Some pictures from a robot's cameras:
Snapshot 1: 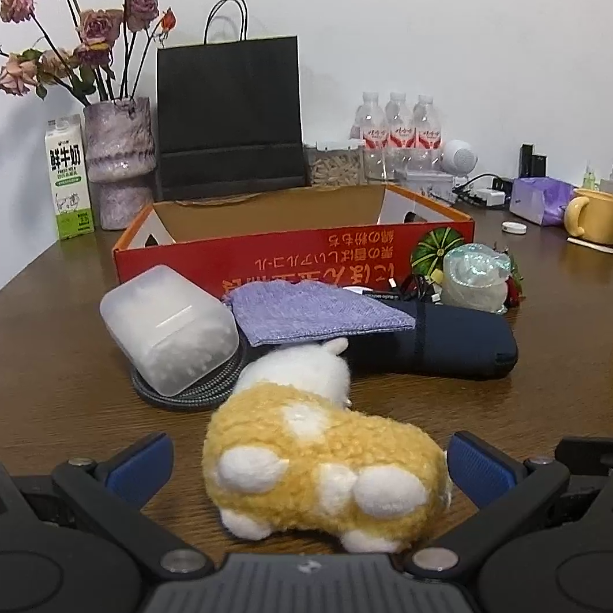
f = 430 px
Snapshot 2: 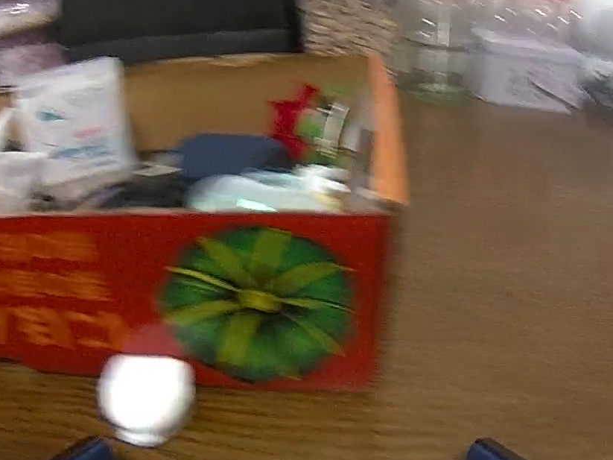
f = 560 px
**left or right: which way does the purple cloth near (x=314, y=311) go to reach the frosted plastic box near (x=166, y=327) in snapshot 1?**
left

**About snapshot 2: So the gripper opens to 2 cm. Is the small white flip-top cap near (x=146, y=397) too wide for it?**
yes

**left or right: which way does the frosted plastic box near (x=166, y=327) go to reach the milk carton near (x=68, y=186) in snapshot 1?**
left

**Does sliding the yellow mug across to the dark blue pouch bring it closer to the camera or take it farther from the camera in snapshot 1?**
closer

